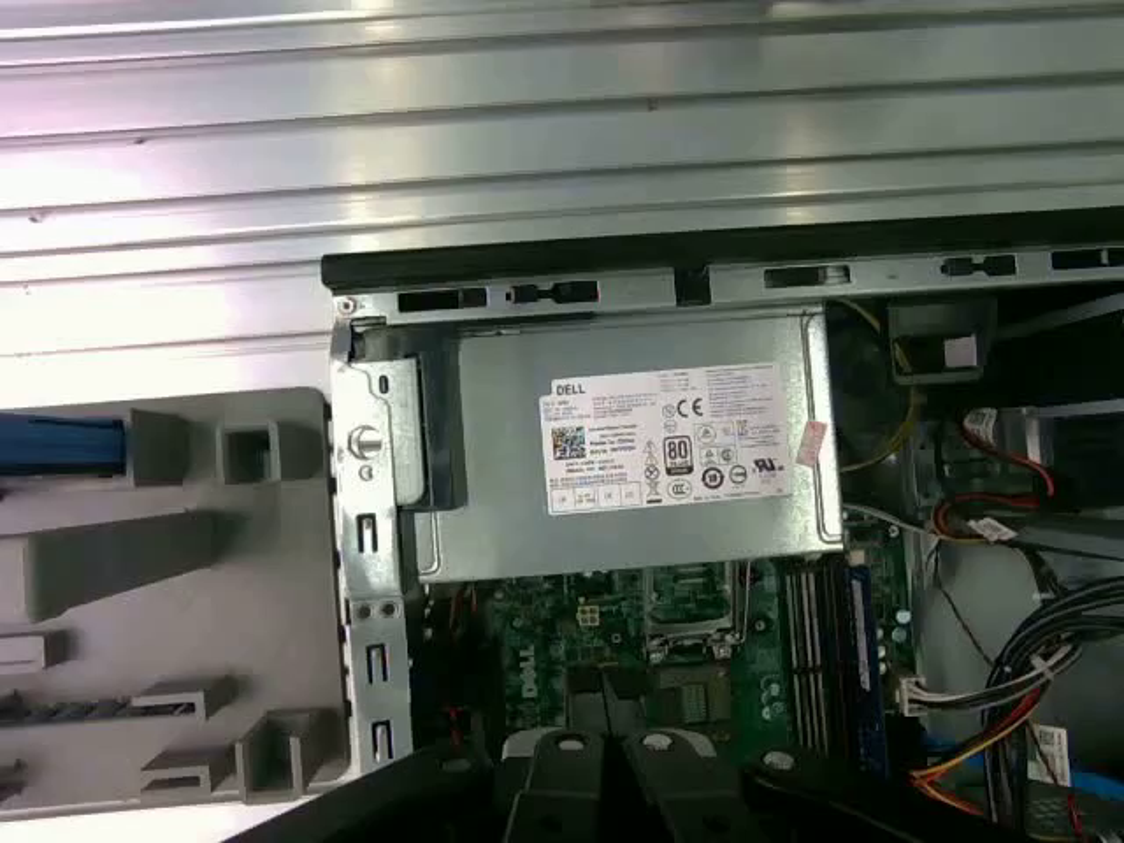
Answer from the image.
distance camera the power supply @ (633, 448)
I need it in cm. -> 22.1 cm
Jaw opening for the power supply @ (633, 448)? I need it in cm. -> 10.8 cm
